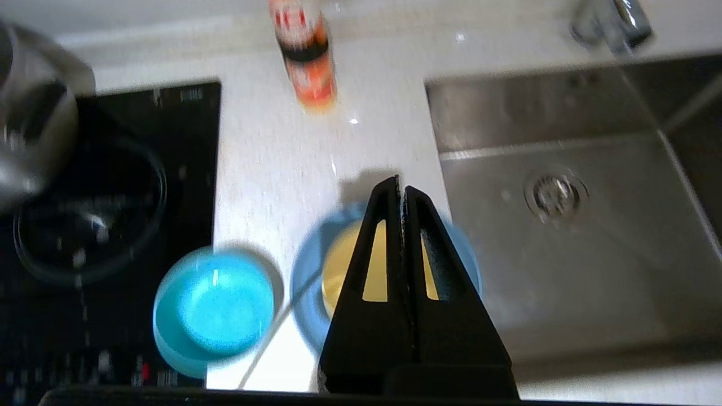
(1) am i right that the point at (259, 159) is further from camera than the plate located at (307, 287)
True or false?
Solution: True
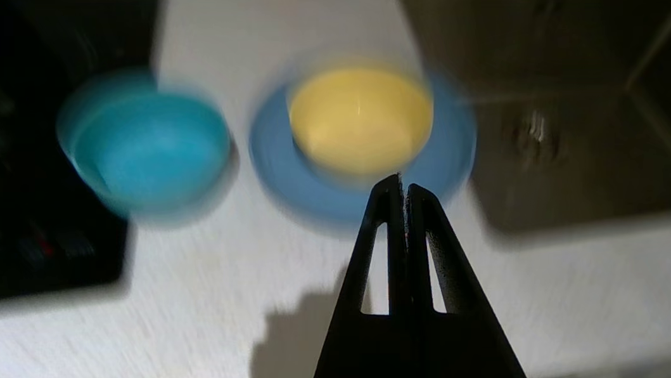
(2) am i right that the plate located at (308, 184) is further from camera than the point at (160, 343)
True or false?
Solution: True
